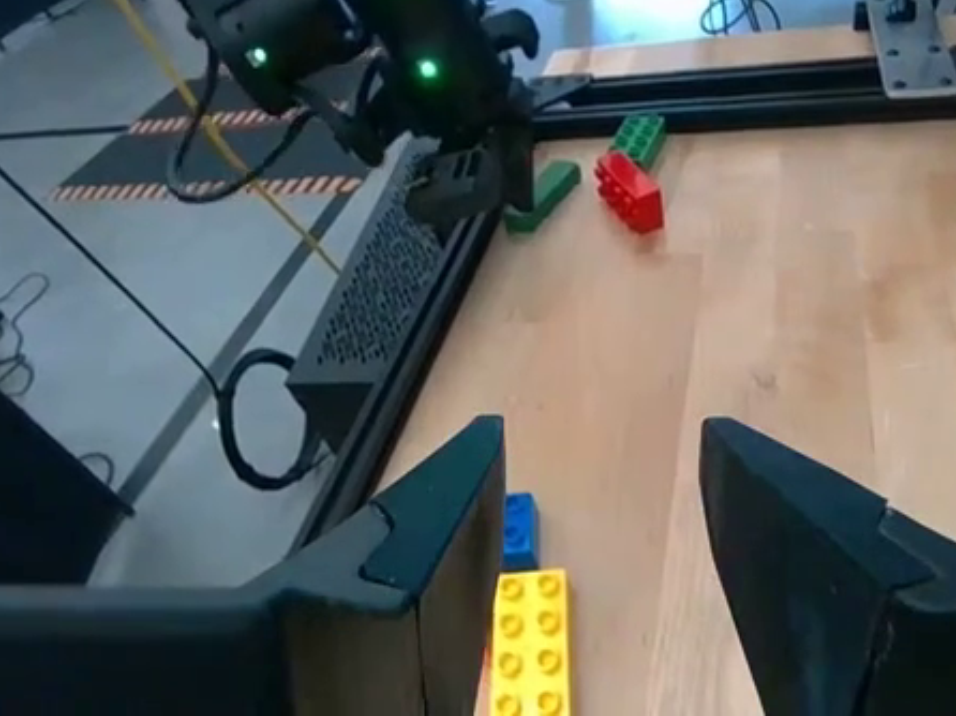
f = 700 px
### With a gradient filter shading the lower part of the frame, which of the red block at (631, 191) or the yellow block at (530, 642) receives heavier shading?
The yellow block

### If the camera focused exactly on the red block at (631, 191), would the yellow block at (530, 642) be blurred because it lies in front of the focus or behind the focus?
In front of the focus

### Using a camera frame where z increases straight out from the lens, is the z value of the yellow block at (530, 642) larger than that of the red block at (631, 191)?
No

